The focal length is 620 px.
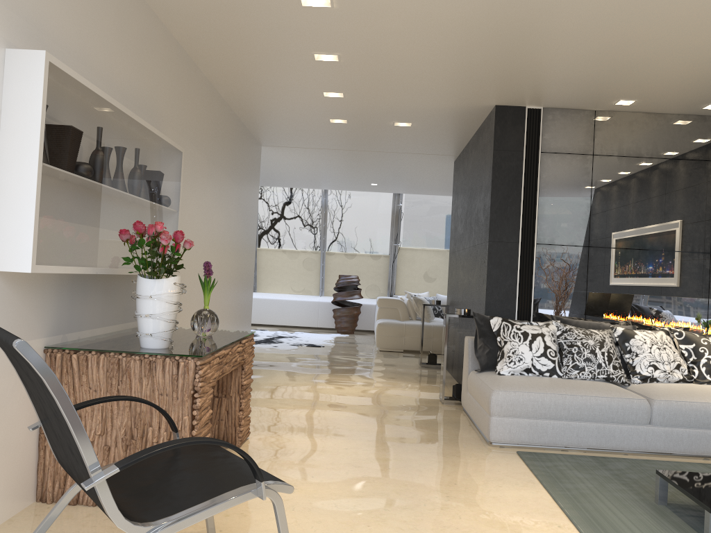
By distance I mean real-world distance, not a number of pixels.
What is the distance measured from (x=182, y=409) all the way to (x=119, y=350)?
0.42 metres

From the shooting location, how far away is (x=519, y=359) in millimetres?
4972

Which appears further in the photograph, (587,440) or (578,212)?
(578,212)

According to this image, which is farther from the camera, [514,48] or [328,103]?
[328,103]

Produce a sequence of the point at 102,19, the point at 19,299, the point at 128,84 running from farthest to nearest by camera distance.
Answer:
the point at 128,84, the point at 102,19, the point at 19,299

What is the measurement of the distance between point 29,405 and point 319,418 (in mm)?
2585

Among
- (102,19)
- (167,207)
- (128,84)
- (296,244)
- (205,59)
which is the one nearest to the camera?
(102,19)

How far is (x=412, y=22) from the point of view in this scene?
13.5 ft

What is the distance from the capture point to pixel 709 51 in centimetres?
434

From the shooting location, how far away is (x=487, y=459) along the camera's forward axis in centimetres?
413

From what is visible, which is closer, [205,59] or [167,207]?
[167,207]

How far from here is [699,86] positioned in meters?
5.06

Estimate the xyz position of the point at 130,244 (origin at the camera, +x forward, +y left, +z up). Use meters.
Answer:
(3.21, 1.17, 0.11)

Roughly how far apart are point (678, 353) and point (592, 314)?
2.87 feet

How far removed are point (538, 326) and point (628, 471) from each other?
145cm

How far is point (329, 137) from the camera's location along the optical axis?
25.1 ft

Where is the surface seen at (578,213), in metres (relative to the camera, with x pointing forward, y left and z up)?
(5.86, -2.12, 0.51)

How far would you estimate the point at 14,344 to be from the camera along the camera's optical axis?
1.63 m

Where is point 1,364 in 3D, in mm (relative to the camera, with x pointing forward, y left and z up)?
(2647, 1521, -419)

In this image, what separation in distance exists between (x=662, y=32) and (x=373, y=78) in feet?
7.37

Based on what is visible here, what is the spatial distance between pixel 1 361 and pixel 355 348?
7818 mm

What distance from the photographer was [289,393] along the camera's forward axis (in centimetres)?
608

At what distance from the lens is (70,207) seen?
2.83 meters
